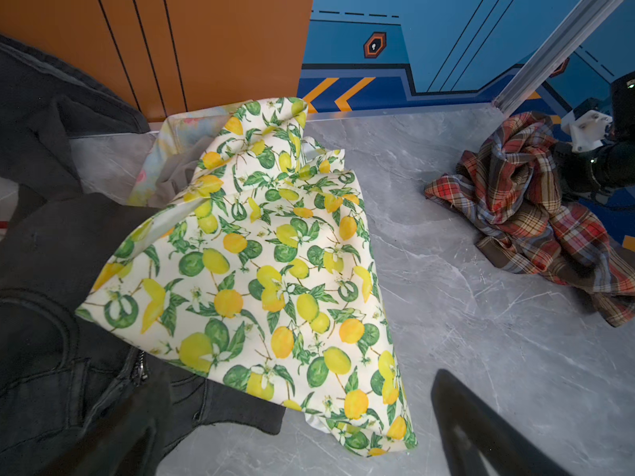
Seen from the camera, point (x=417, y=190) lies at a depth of 0.50 m.
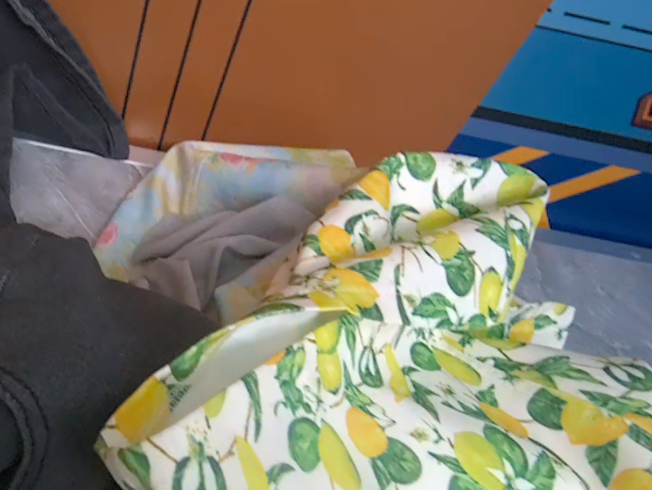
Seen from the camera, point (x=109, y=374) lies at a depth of 0.20 m.
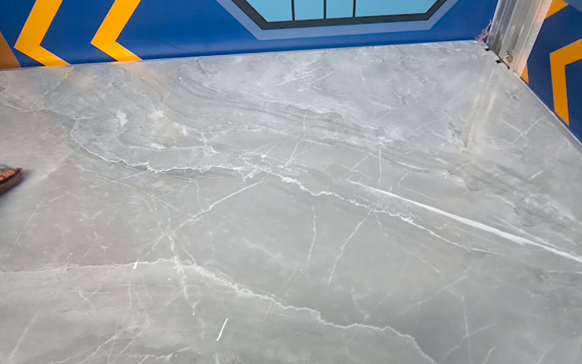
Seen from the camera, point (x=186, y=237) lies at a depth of 0.24 m.
